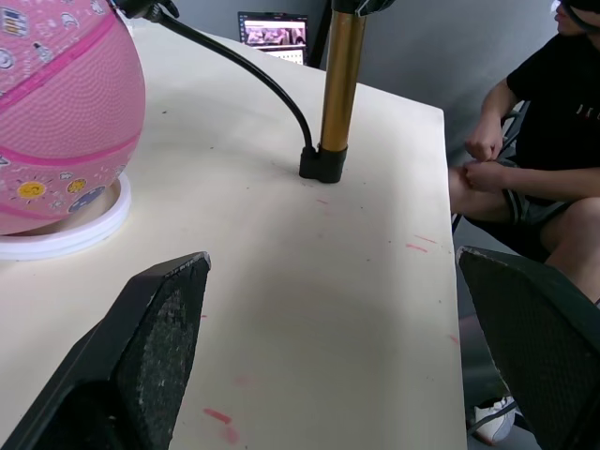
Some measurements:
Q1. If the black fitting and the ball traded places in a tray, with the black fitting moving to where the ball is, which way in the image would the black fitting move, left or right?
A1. Left.

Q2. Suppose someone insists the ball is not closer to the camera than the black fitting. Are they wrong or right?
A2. Wrong.

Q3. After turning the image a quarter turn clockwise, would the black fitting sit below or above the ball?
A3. Below.

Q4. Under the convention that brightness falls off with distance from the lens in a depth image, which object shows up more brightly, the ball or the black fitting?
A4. The ball.

